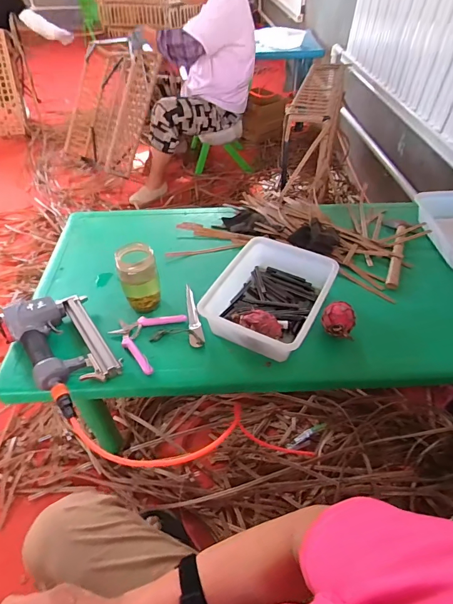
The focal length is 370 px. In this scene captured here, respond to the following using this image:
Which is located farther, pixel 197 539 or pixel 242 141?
pixel 242 141

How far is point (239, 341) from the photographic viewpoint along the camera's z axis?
0.716m

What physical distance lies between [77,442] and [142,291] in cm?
61.0

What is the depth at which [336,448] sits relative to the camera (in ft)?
3.584

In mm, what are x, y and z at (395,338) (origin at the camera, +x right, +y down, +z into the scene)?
(463, 100, 1005)

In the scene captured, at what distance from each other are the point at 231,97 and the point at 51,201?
1.143m

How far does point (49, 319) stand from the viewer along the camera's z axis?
0.728m

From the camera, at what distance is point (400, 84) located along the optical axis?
165.3cm

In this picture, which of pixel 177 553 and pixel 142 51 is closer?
pixel 177 553

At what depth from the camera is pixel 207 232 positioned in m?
0.990

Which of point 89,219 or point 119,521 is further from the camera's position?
point 89,219

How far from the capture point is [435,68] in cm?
135.5

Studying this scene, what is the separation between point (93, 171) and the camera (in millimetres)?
2357

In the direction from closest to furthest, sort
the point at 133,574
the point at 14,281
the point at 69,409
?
the point at 133,574 → the point at 69,409 → the point at 14,281

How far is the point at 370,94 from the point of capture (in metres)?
2.023

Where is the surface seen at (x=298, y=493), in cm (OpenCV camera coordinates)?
(19.0, 50.9, 97.5)

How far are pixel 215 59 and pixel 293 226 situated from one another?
4.264ft

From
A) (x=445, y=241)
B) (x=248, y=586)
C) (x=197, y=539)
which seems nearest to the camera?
(x=248, y=586)

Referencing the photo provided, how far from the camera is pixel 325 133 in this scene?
1.138 meters

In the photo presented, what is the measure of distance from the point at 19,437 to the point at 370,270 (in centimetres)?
109.9

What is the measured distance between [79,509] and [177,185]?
194.1cm

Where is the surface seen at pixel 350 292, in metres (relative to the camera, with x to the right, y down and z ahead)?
(0.316, -0.023, 0.936)

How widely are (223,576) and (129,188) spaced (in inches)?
79.97
